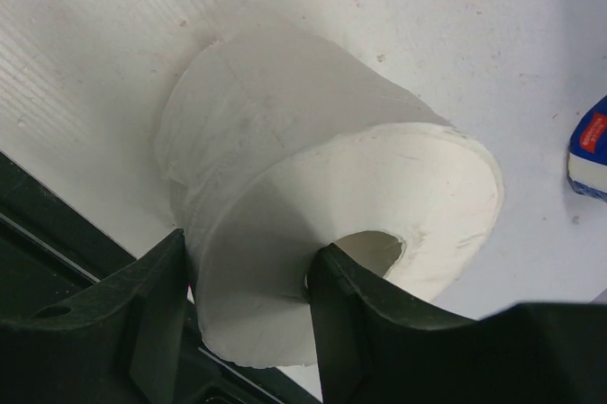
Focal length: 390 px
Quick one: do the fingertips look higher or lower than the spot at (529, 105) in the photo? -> In the photo, the fingertips appear lower than the spot at (529, 105).
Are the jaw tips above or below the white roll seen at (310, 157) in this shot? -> In the shot, the jaw tips are below the white roll seen at (310, 157).
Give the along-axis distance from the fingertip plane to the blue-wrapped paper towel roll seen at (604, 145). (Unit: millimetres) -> It's 148 mm.
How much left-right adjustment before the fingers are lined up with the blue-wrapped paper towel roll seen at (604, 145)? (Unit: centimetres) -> 29.1 cm right to line up with the blue-wrapped paper towel roll seen at (604, 145).
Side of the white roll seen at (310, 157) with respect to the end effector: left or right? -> I'd say right.
